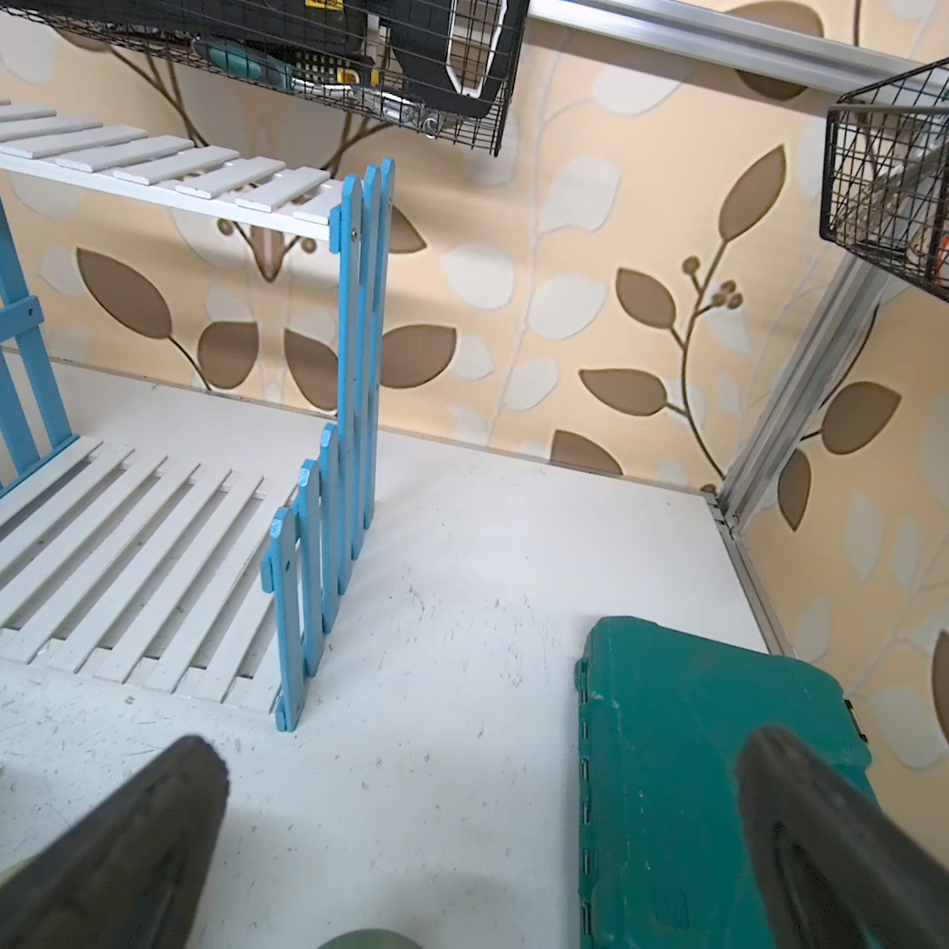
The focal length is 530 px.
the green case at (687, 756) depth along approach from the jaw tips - 15.8 cm
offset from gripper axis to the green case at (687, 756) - right 13.1 cm, down 21.1 cm
